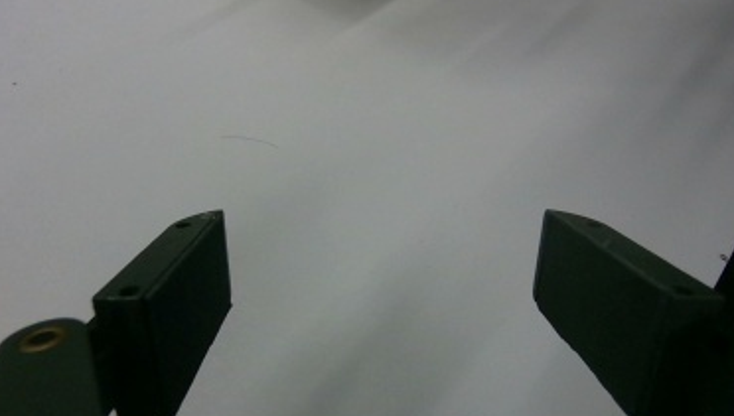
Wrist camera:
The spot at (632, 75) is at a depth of 28 centimeters.
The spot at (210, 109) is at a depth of 24 centimeters.
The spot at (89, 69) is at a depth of 26 centimeters.
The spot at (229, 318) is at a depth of 17 centimeters.
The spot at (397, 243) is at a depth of 19 centimeters.
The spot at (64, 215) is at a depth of 19 centimeters.
